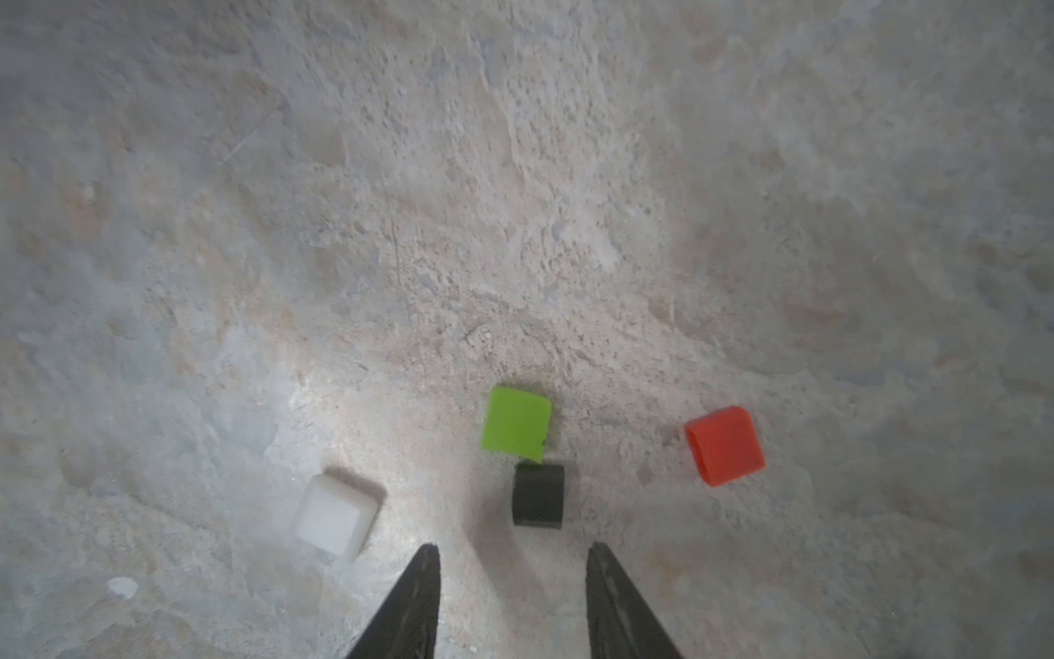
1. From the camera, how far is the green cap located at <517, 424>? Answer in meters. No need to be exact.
0.10
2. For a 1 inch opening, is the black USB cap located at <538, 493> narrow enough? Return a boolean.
true
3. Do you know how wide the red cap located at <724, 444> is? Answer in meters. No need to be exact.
0.02
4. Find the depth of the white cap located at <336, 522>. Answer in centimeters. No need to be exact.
11
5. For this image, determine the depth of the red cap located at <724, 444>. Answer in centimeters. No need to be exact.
10
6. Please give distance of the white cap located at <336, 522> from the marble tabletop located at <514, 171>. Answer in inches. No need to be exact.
4
